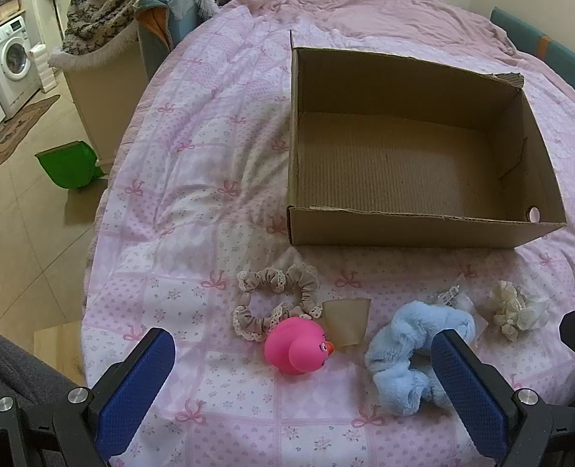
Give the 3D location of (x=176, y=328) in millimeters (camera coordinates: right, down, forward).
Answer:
(-100, 84, 252)

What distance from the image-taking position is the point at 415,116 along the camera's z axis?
0.36m

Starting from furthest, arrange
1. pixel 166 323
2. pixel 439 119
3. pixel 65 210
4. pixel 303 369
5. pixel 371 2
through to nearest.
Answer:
pixel 371 2
pixel 65 210
pixel 439 119
pixel 166 323
pixel 303 369

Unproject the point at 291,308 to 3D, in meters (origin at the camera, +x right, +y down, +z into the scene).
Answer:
(0.003, 0.064, 0.255)

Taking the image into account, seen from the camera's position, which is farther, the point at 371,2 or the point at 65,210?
the point at 371,2

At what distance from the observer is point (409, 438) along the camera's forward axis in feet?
0.57

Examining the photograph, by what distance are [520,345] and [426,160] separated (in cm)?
24.5

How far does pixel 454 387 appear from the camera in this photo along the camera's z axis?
8.3 cm

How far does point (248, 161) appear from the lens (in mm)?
378

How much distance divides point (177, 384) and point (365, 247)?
220 millimetres

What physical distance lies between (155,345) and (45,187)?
58.01 inches

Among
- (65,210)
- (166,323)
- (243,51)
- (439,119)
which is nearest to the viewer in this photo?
(166,323)

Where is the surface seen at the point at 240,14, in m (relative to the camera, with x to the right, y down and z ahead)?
(-0.138, -0.606, 0.684)

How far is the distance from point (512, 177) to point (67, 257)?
3.967 ft

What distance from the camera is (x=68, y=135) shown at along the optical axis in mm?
1363

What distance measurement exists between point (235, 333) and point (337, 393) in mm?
99

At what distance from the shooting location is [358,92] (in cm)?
33.0

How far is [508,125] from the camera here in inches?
12.01

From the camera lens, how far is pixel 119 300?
9.89 inches

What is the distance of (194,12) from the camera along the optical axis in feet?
1.82

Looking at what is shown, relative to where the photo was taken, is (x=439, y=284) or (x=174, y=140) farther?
(x=174, y=140)

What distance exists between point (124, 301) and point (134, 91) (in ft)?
2.30

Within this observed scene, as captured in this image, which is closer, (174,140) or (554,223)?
(554,223)
